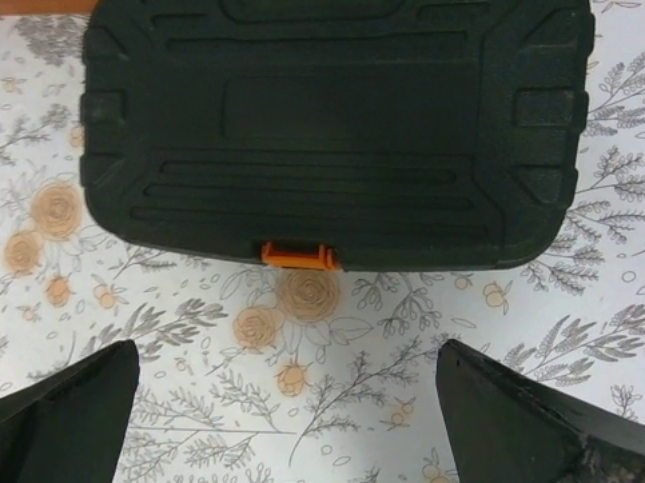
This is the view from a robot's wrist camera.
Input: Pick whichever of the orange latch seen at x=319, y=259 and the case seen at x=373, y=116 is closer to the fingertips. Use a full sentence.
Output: Given the orange latch seen at x=319, y=259 and the case seen at x=373, y=116, the closer one to the gripper is the orange latch.
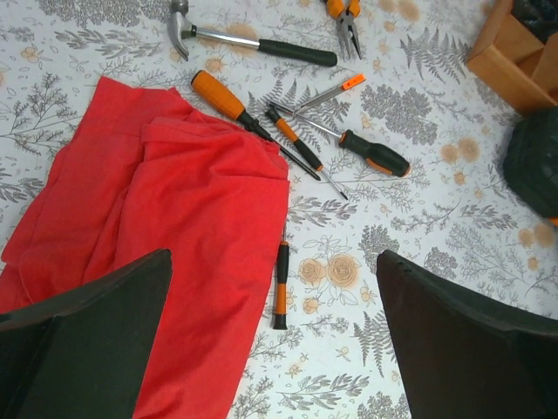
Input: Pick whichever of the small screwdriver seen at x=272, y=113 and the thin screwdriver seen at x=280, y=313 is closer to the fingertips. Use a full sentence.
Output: Given the small screwdriver seen at x=272, y=113 and the thin screwdriver seen at x=280, y=313, the closer one to the gripper is the thin screwdriver.
